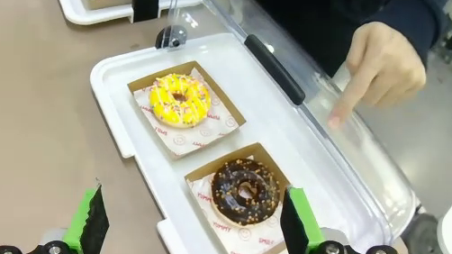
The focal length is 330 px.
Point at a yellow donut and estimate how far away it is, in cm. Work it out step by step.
Pixel: (179, 97)
Edge pixels: (149, 100), (210, 100)
Apparent size = 210 - 149 = 61 px
True size ~ 9.1 cm
Distance from the camera = focal length * true size / apparent size = 330 * 9.1 / 61 = 49.2 cm
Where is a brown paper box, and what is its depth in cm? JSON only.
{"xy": [255, 149], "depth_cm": 46.0}
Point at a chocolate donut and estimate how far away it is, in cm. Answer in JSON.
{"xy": [247, 175], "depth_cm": 41.7}
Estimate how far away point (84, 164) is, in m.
0.432
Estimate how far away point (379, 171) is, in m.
0.299
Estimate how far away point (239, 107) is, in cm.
53.0
